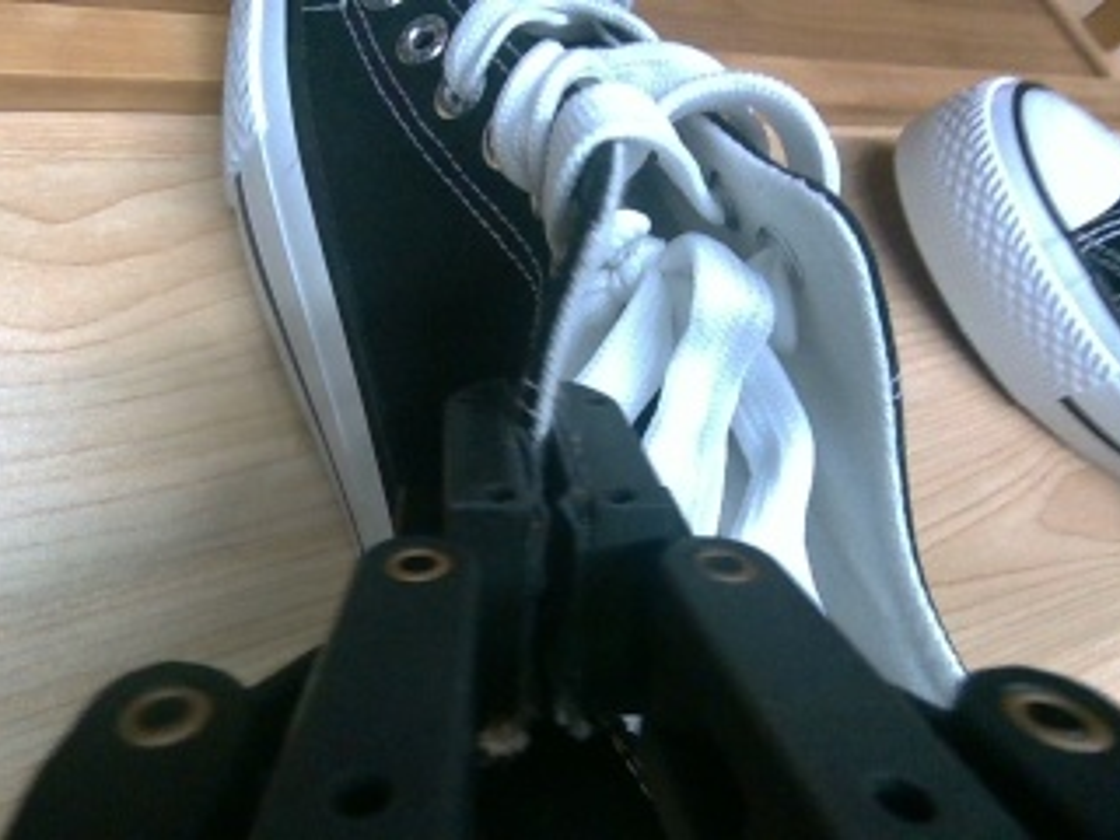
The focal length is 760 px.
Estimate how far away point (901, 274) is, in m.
0.23
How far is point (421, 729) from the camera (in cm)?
5.3
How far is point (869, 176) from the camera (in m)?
0.25
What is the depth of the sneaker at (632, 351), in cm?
12.1
